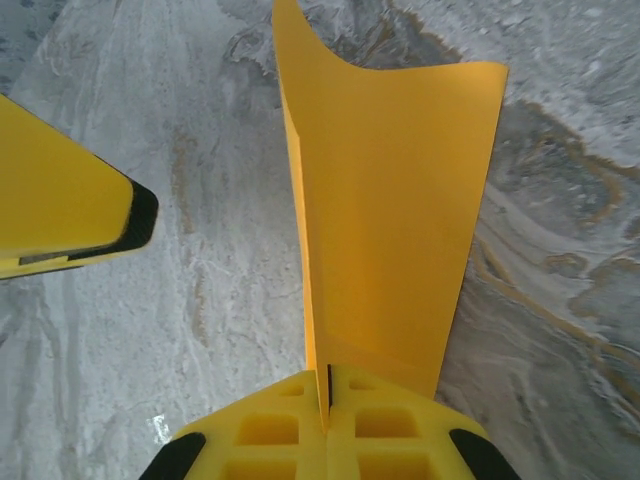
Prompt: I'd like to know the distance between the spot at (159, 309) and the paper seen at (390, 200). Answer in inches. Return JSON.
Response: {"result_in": 4.7}

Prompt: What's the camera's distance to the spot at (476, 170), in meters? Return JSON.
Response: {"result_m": 0.120}

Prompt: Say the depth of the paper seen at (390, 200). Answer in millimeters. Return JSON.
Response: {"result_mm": 128}

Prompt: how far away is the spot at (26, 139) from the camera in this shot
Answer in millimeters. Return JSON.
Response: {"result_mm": 68}

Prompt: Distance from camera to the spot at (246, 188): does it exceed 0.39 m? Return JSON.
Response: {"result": false}

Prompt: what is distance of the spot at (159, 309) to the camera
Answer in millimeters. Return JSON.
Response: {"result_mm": 181}

